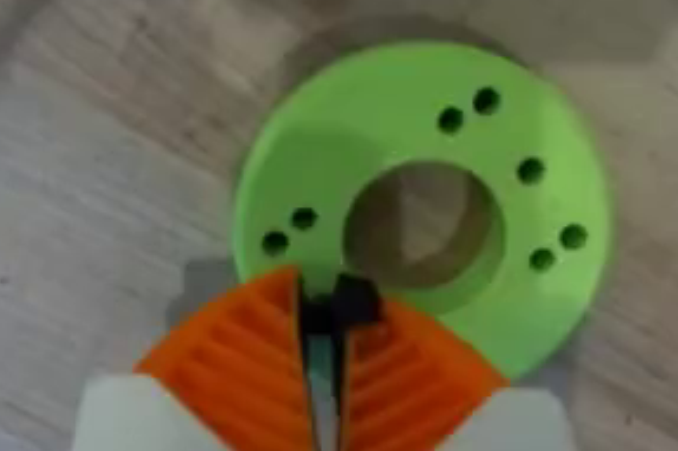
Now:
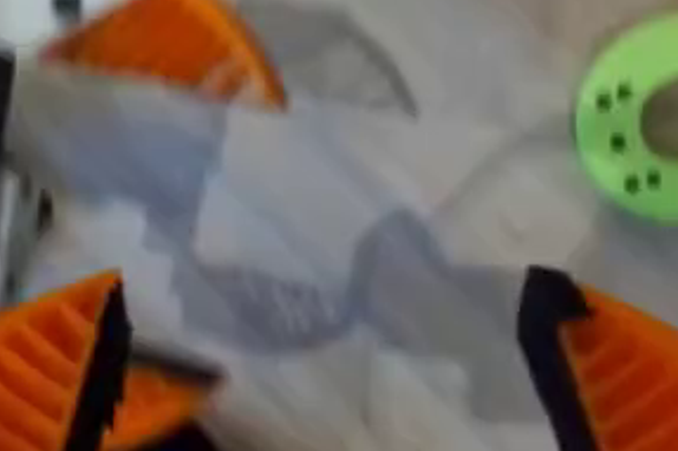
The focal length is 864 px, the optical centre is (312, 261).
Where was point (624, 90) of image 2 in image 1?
[307, 215]
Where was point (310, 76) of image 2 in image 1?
out of view
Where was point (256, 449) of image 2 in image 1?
out of view
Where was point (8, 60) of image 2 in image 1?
out of view
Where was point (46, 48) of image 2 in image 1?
out of view
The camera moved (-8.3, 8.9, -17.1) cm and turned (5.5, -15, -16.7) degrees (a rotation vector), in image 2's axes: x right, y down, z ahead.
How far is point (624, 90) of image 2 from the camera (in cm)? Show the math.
Same point in image 1: (307, 215)
Lens distortion: small
Corrected for the turn = (307, 215) rotated by (-5.5, 15, 16.7) degrees = (537, 331)
Disparity in y = 331 - 90 = 241 px
Pixels from centre = 331 - 261 = 70 px
Depth = (focal length * move down - pixels from centre * move ahead) / disparity = (864 * 8.9 - 70 * (-17.1)) / 241 = (7689.6 - (-1197)) / 241 = 8886.6 / 241 = 36.9 cm
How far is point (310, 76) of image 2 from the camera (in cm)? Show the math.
Same point in image 1: out of view, so can't triangulate
Depth ~ 41.9 cm
